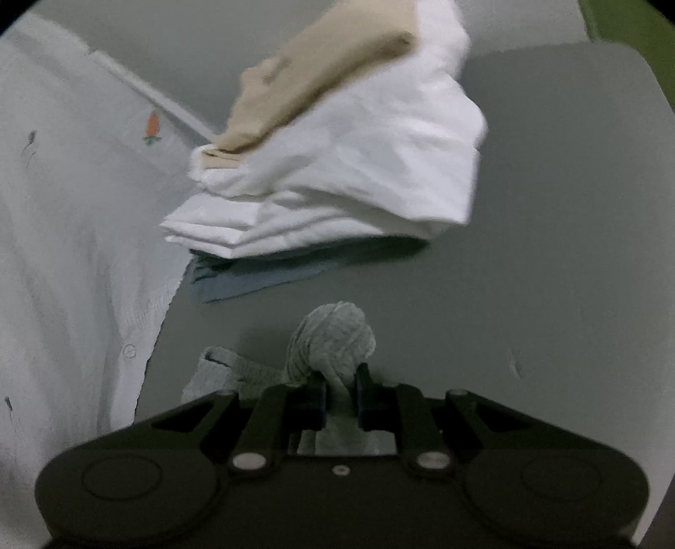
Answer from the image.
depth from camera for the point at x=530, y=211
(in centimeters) 21.1 cm
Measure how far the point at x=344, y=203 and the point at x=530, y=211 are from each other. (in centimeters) 14.7 cm
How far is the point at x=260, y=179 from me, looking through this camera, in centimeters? 27.8 cm
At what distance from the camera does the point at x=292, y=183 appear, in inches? 9.8 in
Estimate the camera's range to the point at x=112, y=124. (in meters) 0.434 m
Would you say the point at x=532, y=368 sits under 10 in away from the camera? Yep
